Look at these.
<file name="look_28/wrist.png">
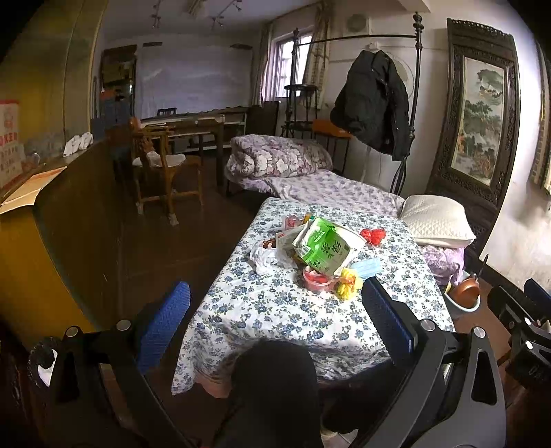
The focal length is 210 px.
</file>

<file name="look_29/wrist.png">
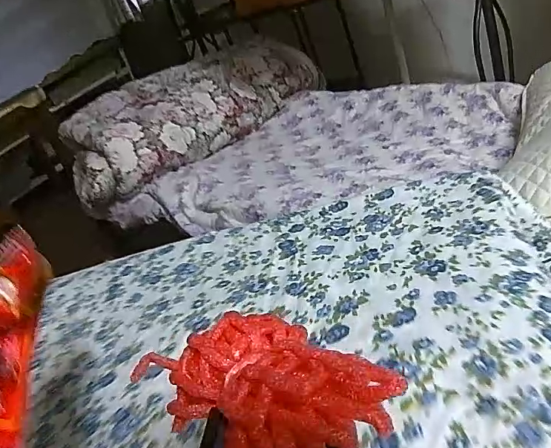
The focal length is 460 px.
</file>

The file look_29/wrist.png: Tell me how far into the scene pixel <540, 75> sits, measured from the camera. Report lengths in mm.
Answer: It's roughly 827 mm from the lens.
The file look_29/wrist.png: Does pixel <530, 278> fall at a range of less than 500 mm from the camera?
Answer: yes
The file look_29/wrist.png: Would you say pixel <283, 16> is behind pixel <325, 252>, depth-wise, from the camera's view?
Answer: yes
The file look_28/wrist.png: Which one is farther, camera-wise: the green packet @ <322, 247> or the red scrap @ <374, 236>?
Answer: It's the red scrap.
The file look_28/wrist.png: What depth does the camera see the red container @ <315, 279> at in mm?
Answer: 364 mm from the camera.
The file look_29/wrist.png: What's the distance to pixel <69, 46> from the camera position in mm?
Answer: Its depth is about 2953 mm.
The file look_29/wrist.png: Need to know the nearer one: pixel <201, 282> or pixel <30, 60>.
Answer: Pixel <201, 282>, I think.
